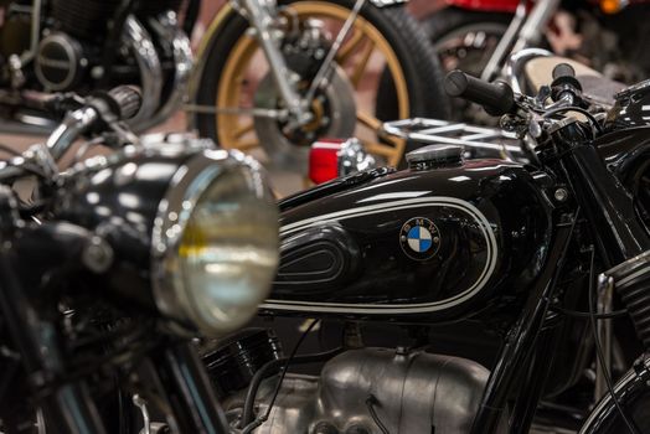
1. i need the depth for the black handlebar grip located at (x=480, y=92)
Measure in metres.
2.44
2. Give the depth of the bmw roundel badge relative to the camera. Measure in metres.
2.54
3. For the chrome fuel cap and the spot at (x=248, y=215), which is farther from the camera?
chrome fuel cap
